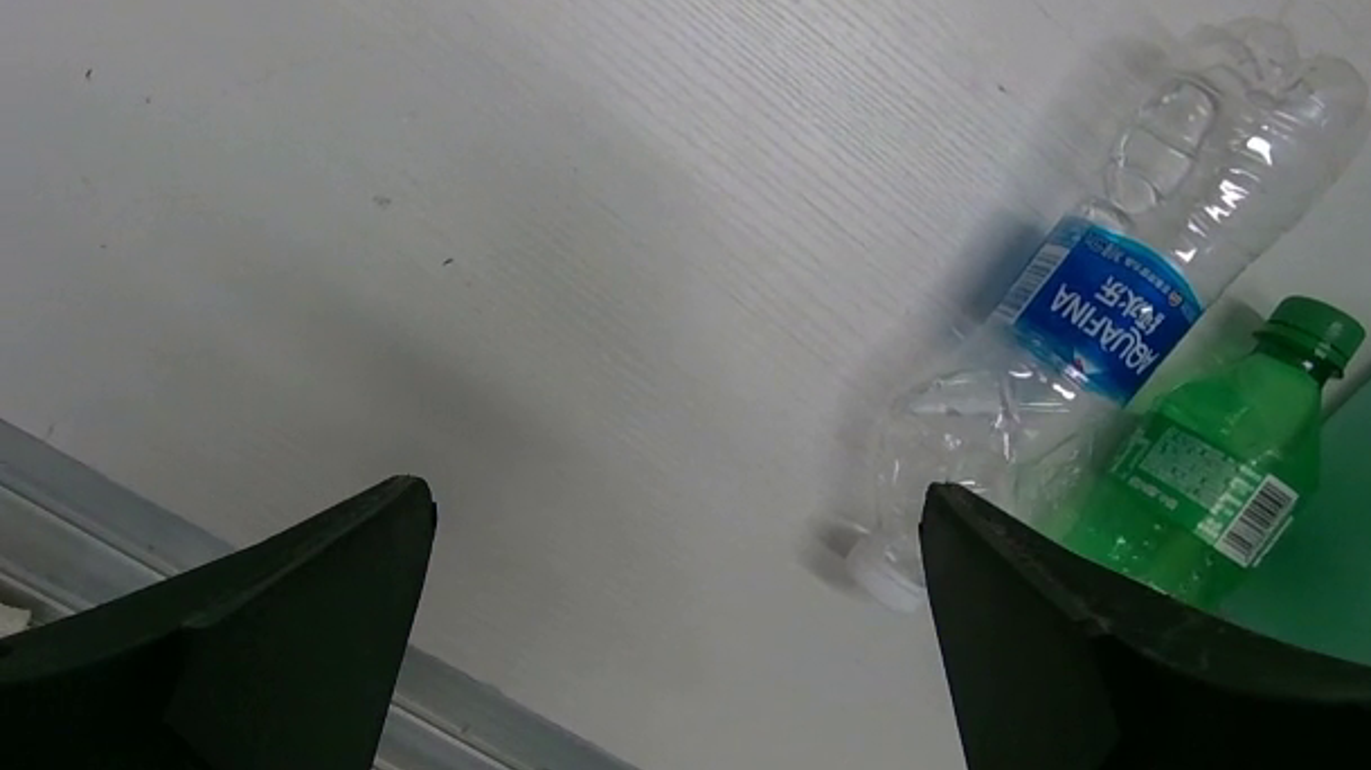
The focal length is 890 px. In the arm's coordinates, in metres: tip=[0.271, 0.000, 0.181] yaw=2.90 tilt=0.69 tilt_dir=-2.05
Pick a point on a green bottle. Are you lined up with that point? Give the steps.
Green bottle: at (1198, 494)
Where the gripper would land, going straight down: (598, 341)
Error right in the picture ~ 0.205 m
Error up in the picture ~ -0.051 m
Picture right, in the arm's axes = (cos(yaw), sin(yaw)) = (cos(2.90), sin(2.90)) = (-0.971, 0.239)
Picture up, in the arm's axes = (-sin(yaw), cos(yaw)) = (-0.239, -0.971)
Move = error right * picture right + error up * picture up = 0.205 * (-0.971, 0.239) + (-0.051) * (-0.239, -0.971) = (-0.187, 0.099) m
Goal = tip + move = (0.271, 0.000) + (-0.187, 0.099) = (0.084, 0.099) m
Distance to move = sqrt((-0.187)**2 + 0.099**2) = 0.212 m
Lined up (within 0.02 m)? 0.212 >= 0.02, so no
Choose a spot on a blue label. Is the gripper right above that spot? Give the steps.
Blue label: at (1097, 302)
Where the gripper would land, going straight down: (598, 341)
Error right in the picture ~ 0.158 m
Error up in the picture ~ 0.017 m
Picture right, in the arm's axes = (cos(yaw), sin(yaw)) = (cos(2.90), sin(2.90)) = (-0.971, 0.239)
Picture up, in the arm's axes = (-sin(yaw), cos(yaw)) = (-0.239, -0.971)
Move = error right * picture right + error up * picture up = 0.158 * (-0.971, 0.239) + 0.017 * (-0.239, -0.971) = (-0.157, 0.021) m
Goal = tip + move = (0.271, 0.000) + (-0.157, 0.021) = (0.114, 0.021) m
Distance to move = sqrt((-0.157)**2 + 0.021**2) = 0.158 m
Lined up (within 0.02 m)? 0.158 >= 0.02, so no
